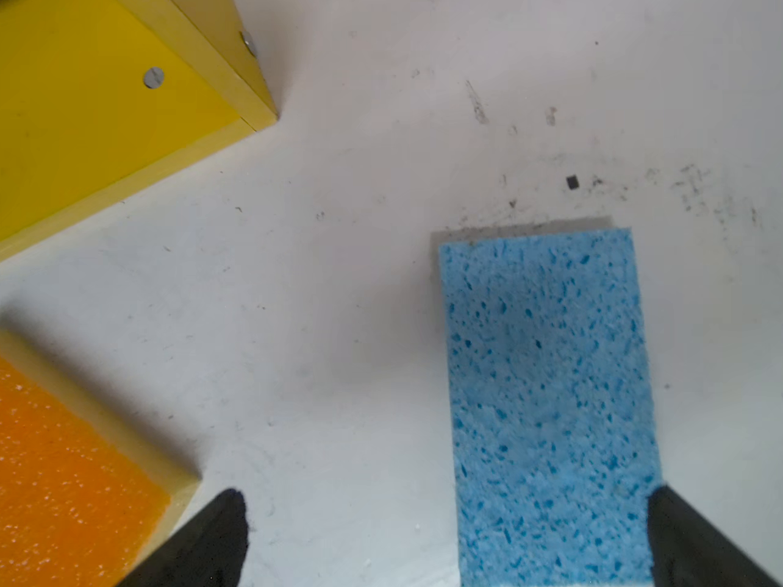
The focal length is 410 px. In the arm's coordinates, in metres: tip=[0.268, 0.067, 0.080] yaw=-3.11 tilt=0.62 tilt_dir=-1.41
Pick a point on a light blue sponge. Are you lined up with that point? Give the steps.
Light blue sponge: pixel (548, 408)
Going straight down, the gripper lands at: (459, 442)
Gap right in the picture ≈ 0.033 m
Gap up in the picture ≈ 0.012 m
Picture right, in the arm's axes = (cos(yaw), sin(yaw)) = (cos(-3.11), sin(-3.11)) = (-1.000, -0.032)
Picture up, in the arm's axes = (-sin(yaw), cos(yaw)) = (0.032, -1.000)
Move = gap right * picture right + gap up * picture up = 0.033 * (-1.000, -0.032) + 0.012 * (0.032, -1.000) = (-0.033, -0.013) m
New position = tip + move = (0.268, 0.067) + (-0.033, -0.013) = (0.235, 0.054) m
Distance to move = sqrt((-0.033)^2 + (-0.013)^2) = 0.035 m
Lined up (within 0.02 m)? 0.035 >= 0.02, so no
